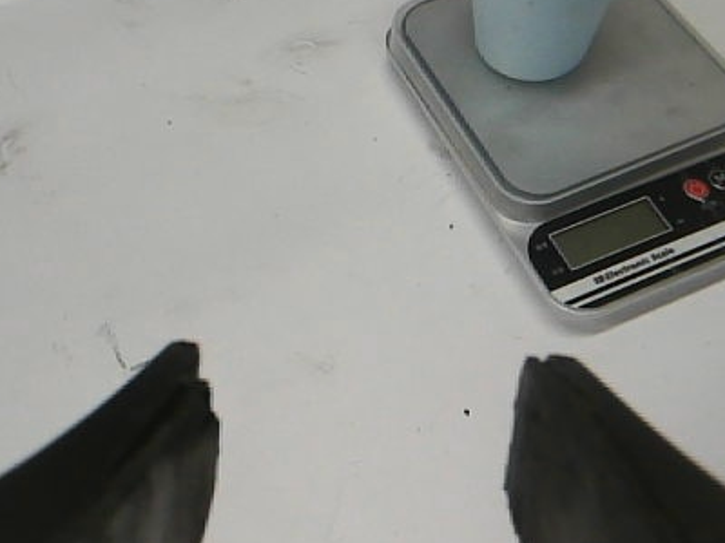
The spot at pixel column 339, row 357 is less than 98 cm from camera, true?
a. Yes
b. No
a
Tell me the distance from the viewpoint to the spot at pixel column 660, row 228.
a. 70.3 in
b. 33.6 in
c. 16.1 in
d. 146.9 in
c
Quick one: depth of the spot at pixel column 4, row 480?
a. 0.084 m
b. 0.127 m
a
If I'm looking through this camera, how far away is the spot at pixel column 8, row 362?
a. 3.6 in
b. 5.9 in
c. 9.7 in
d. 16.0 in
d
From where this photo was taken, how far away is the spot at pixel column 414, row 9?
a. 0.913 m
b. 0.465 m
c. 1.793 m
b
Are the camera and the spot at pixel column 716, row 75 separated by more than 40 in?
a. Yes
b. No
b
